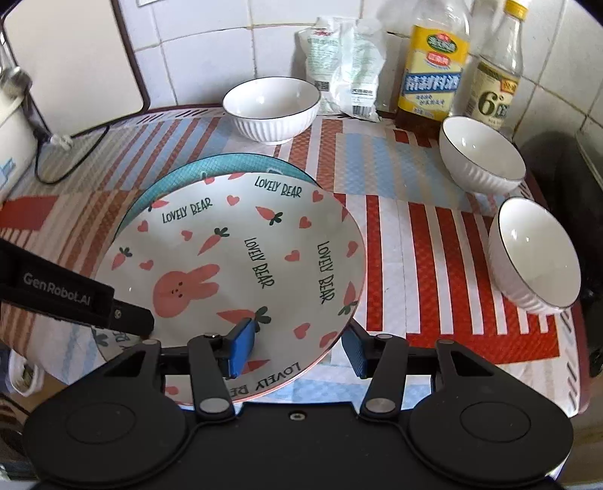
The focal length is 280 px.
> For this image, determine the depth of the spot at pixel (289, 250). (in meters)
0.194
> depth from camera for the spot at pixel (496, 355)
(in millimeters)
191
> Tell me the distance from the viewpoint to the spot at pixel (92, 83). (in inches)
12.4
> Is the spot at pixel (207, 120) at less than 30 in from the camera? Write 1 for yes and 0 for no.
1
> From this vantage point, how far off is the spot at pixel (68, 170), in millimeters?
342
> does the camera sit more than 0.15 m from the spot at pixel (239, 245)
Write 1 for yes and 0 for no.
1
